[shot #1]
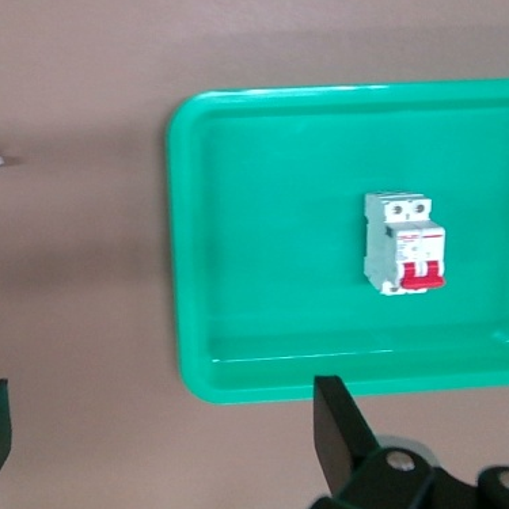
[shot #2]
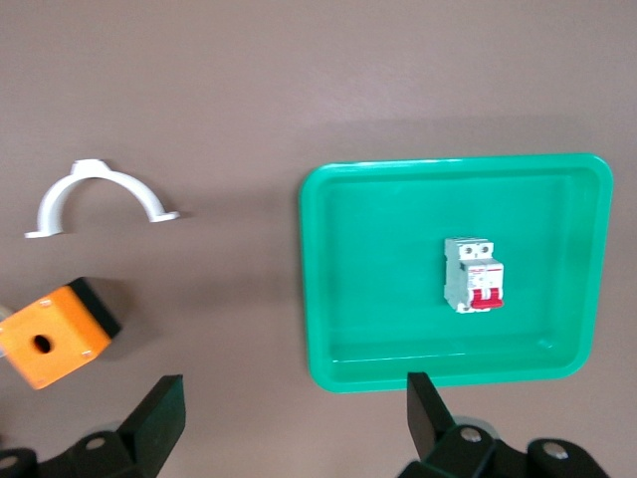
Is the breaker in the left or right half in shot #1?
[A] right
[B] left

[A] right

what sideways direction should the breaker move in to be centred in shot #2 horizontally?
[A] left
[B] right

[A] left

